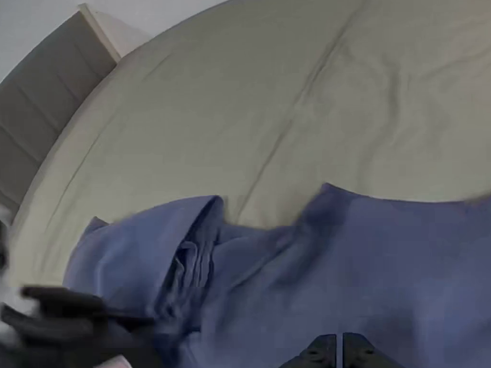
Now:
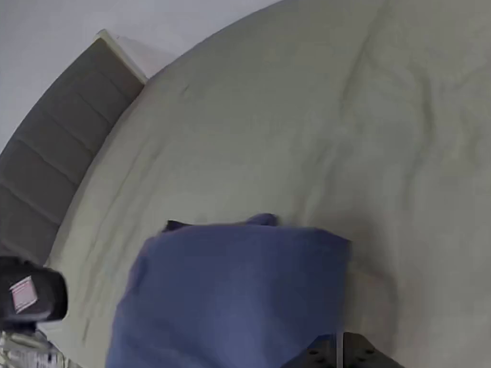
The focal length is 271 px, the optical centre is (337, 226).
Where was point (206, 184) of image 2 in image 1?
[162, 163]
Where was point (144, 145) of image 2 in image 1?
[108, 123]
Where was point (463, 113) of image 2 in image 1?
[428, 104]
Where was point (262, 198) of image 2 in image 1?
[216, 177]
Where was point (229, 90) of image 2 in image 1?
[198, 71]
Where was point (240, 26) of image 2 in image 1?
[219, 11]
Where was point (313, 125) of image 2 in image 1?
[275, 108]
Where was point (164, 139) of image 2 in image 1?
[128, 117]
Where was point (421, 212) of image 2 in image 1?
[376, 197]
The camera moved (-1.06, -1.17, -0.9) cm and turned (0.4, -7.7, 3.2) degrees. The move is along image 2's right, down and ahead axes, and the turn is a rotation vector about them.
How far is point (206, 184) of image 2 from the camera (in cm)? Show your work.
Same point in image 1: (162, 163)
Lens distortion: too large to triangulate
Depth ≈ 31.4 cm
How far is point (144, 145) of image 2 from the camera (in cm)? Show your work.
Same point in image 1: (108, 123)
Lens distortion: too large to triangulate
Depth ≈ 49.3 cm
